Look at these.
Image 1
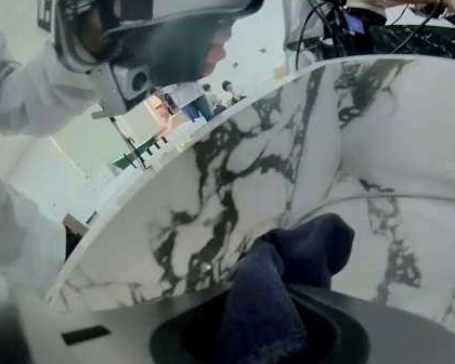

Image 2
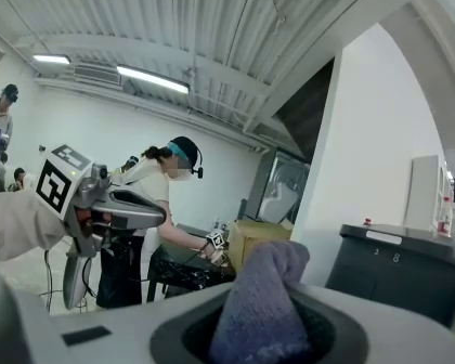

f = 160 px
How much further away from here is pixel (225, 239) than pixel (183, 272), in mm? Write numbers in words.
five hundred thirty-seven millimetres
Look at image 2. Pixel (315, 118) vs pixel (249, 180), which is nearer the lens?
pixel (315, 118)
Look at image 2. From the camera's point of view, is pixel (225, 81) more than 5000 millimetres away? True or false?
false
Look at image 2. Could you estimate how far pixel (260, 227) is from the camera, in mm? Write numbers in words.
one thousand one hundred sixty-nine millimetres
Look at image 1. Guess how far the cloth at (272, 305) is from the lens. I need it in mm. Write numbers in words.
fifty-nine millimetres
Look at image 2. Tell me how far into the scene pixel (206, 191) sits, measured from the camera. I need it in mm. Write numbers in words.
three thousand five hundred seventy-six millimetres
